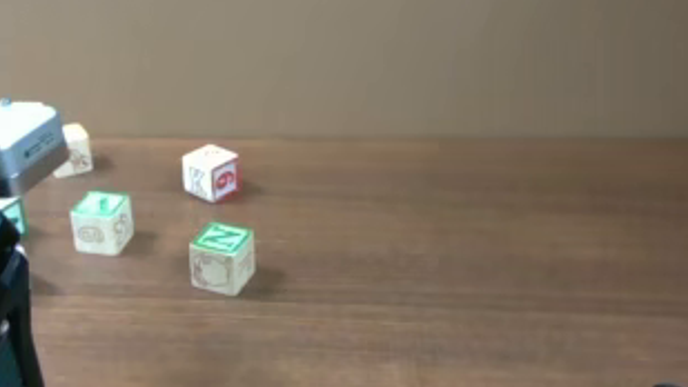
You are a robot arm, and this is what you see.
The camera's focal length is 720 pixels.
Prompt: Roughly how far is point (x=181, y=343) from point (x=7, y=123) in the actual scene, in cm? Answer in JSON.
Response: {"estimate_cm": 16.7}

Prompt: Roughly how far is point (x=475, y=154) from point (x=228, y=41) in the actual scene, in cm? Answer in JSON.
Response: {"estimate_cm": 22.8}

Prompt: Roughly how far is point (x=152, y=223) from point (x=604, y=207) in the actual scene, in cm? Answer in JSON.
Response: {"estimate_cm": 32.6}

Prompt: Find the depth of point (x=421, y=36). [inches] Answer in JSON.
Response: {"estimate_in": 23.9}

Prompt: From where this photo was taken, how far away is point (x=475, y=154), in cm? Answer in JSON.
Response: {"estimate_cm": 61.5}

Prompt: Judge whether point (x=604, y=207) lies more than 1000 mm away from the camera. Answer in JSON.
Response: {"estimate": false}

